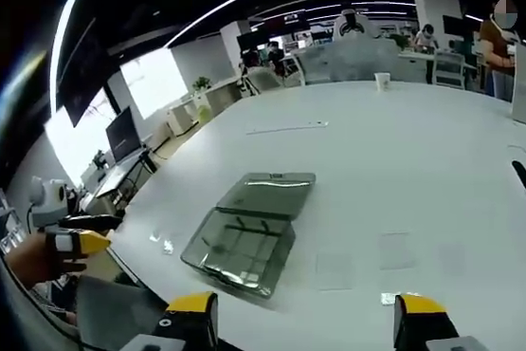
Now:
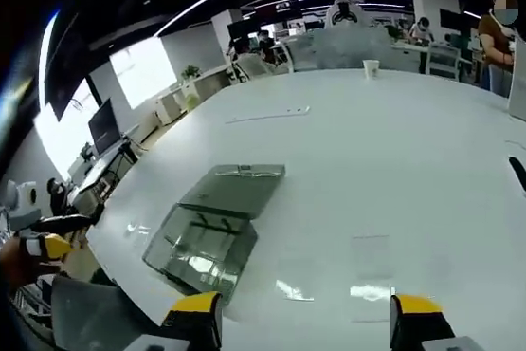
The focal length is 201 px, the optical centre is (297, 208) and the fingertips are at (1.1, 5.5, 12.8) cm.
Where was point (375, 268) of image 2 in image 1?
[399, 261]
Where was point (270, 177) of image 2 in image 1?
[301, 185]
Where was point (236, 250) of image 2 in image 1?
[277, 249]
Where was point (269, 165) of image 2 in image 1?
[300, 173]
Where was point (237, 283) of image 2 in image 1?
[279, 277]
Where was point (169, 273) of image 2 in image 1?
[213, 271]
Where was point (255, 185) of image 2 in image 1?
[289, 191]
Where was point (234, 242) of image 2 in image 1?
[277, 242]
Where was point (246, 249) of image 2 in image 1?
[286, 248]
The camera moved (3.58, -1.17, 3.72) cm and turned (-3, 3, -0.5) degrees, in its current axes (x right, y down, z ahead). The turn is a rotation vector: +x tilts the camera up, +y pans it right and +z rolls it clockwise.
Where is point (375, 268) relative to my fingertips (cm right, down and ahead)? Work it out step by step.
In image 1: (399, 261)
Lens distortion: too large to triangulate
Depth by eye ≈ 21.4 cm
Right of the camera ≈ 9.0 cm
Down from the camera ≈ 6.9 cm
From the fingertips = (right, down, depth) - fingertips = (9.0, 6.9, 21.4) - (1.1, 5.5, 12.8) = (7.9, 1.4, 8.6) cm
Between the fingers? no
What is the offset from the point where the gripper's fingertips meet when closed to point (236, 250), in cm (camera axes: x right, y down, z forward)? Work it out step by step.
In image 1: (277, 249)
Lens distortion: too large to triangulate
Depth by eye ≈ 22.8 cm
Right of the camera ≈ -7.3 cm
Down from the camera ≈ 5.1 cm
From the fingertips = (right, down, depth) - fingertips = (-7.3, 5.1, 22.8) - (1.1, 5.5, 12.8) = (-8.4, -0.4, 10.0) cm
Between the fingers? no
